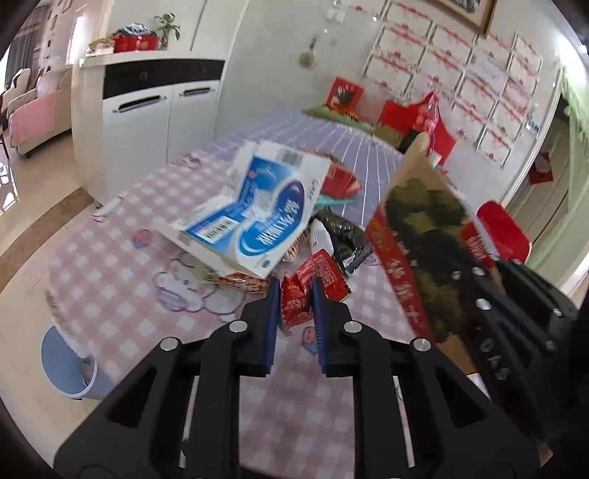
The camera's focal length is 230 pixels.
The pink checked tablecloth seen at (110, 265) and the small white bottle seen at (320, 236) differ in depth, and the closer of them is the pink checked tablecloth.
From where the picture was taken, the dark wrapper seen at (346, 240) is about 27.4 cm away.
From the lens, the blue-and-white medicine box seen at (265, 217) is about 25.9 cm away.
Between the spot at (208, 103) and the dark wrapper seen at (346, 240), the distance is 143.4 cm.
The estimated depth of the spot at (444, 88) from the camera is 92.3 cm.
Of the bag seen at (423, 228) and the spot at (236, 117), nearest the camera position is the bag seen at (423, 228).
